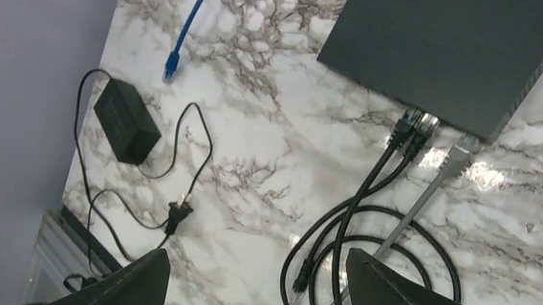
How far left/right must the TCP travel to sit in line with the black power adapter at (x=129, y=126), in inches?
6.7 in to the left
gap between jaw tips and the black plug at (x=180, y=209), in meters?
approximately 0.302 m
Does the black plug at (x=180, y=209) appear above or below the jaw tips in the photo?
above
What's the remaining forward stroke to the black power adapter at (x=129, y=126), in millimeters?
approximately 302 mm
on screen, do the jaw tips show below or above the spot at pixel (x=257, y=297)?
above
